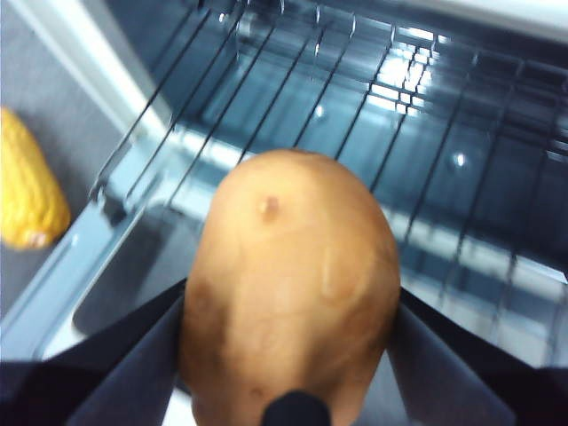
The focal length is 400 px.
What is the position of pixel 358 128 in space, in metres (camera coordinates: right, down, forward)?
(0.048, -0.059, 0.281)

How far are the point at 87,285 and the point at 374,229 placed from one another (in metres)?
0.21

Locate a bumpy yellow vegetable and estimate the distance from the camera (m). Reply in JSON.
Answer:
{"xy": [27, 190], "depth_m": 0.267}

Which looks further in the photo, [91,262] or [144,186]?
[144,186]

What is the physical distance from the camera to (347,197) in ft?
0.32

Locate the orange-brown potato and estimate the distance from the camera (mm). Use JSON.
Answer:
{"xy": [288, 284], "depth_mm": 86}

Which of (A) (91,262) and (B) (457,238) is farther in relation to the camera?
(A) (91,262)

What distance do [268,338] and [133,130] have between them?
0.697 ft

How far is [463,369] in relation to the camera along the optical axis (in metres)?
0.08

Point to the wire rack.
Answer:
(355,98)

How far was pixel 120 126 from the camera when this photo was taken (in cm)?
25.3

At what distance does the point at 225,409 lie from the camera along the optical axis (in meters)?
0.09

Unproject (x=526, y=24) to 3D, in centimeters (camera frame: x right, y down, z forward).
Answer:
(8.1, -6.5, 13.8)

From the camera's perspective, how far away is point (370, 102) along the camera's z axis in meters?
0.29

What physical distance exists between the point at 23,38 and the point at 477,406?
45.6 cm

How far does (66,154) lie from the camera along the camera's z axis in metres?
0.32

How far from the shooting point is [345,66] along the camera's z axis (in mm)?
295

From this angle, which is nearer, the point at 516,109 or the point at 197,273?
the point at 197,273

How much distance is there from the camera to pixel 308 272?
8.6 centimetres

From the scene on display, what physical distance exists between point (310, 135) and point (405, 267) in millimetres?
111
